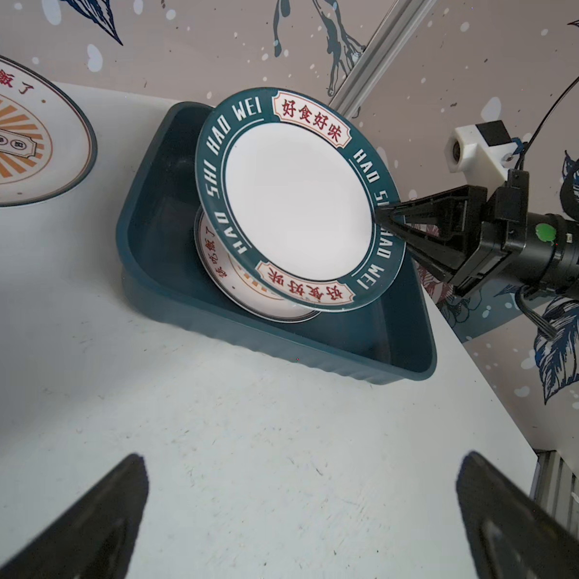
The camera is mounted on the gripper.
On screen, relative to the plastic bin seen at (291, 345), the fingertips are lower.
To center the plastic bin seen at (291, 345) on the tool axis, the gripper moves 1 centimeter to the left and 9 centimeters down.
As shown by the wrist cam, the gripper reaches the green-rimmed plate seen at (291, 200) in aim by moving up.
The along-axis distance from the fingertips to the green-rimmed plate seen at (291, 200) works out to 20 centimeters.
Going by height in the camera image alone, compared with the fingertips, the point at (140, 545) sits lower.
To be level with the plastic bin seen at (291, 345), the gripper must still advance 17 centimeters.
